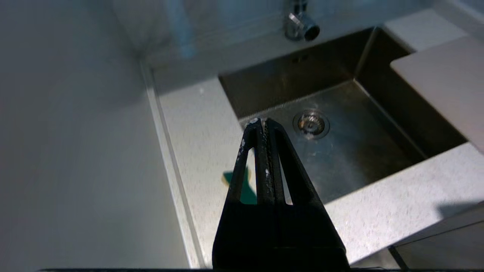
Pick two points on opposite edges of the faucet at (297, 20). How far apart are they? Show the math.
Real size ≈ 7.1 cm
Edges: (284, 20), (312, 20)
Size in the image = 312 − 284 = 28 px
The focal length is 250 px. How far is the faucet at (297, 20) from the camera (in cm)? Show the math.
Depth = focal length × real size ÷ size in the image = 250 × 7.1 ÷ 28 = 63.4 cm
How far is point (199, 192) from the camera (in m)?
0.475
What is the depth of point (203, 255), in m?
0.414
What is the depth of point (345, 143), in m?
0.755
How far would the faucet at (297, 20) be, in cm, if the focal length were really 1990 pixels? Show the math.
Depth = focal length × real size ÷ size in the image = 1990 × 7.1 ÷ 28 = 504.6 cm
